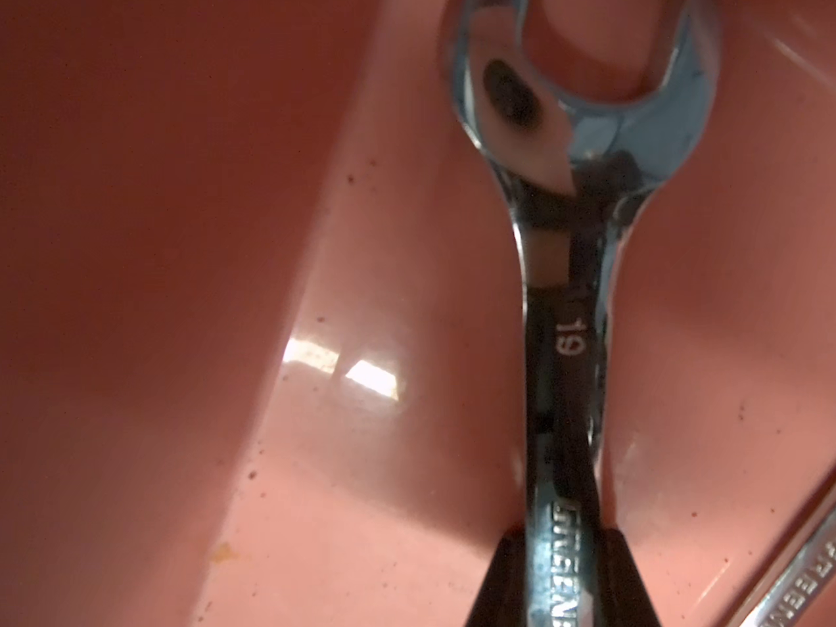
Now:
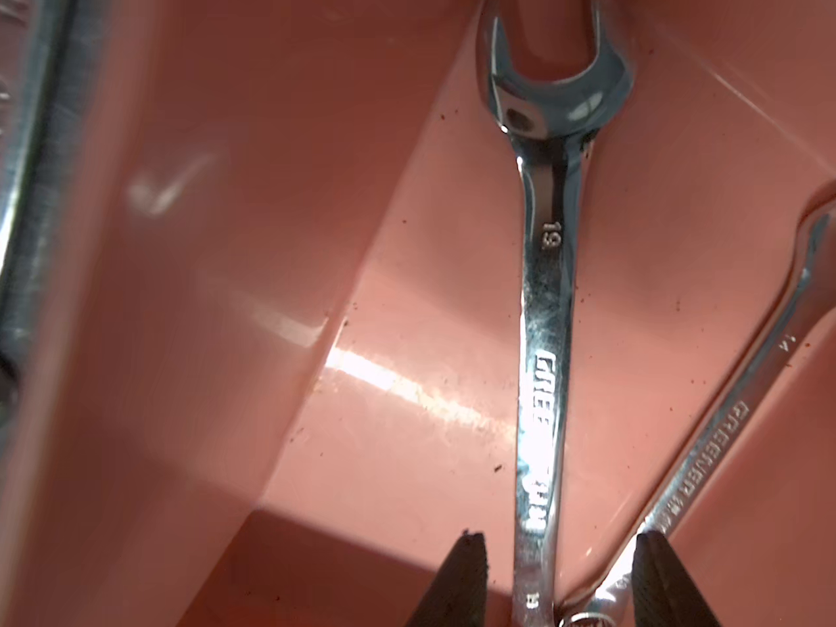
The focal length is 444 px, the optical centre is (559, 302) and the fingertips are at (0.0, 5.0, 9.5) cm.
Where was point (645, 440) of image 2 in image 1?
[689, 588]
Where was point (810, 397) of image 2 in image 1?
out of view
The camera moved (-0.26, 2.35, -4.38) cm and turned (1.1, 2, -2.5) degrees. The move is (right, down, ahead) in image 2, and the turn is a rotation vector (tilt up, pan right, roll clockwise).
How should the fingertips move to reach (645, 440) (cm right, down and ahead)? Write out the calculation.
Match in image 1: (689, 588)
Lens distortion: small
Without the rotation = (689, 588) rotated by (-1.1, -2, 2.5) degrees = (661, 603)
Parallax in y = 603 − 440 = 163 px
Pixels from centre = 603 − 302 = 301 px
Depth = (focal length × move down − pixels from centre × move ahead) ÷ parallax = (444 × 2.35 − 301 × (-4.38)) ÷ 163 = (1043.4 − (-1318.38)) ÷ 163 = 2361.78 ÷ 163 = 14.5 cm
Right of the camera ≈ 2.8 cm
Down from the camera ≈ 4.2 cm
Offset = (right, down, depth) − fingertips = (2.8, 4.2, 14.5) − (0.0, 5.0, 9.5) = (2.8, -0.8, 5.0) cm
Would closing now pinch that exact spot? no
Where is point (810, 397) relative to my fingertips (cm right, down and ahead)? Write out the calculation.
Match in image 1: out of view, so can't triangulate
Depth ≈ 14.4 cm
Right of the camera ≈ 8.1 cm
Down from the camera ≈ 2.9 cm
Offset = (right, down, depth) − fingertips = (8.1, 2.9, 14.4) − (0.0, 5.0, 9.5) = (8.1, -2.1, 4.9) cm
Would closing now pinch that exact spot? no
